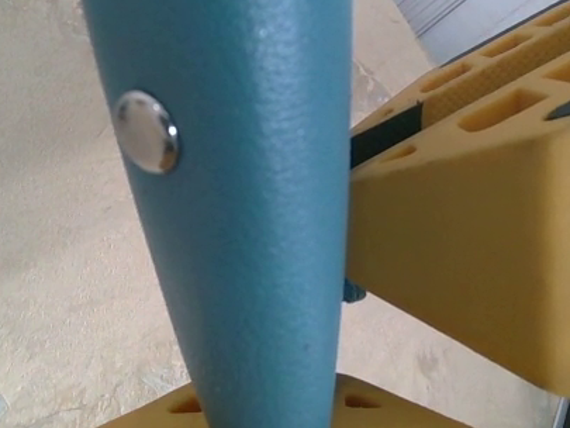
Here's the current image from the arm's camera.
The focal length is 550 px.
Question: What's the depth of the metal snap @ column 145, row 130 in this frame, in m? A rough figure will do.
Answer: 0.04 m

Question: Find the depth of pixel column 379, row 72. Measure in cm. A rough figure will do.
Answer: 52 cm

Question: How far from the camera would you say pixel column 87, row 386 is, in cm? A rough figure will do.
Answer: 22 cm

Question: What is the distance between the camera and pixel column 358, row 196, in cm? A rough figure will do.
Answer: 8 cm

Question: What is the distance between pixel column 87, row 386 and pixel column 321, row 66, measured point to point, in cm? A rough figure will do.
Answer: 21 cm

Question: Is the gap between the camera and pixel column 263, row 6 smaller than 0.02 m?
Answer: No

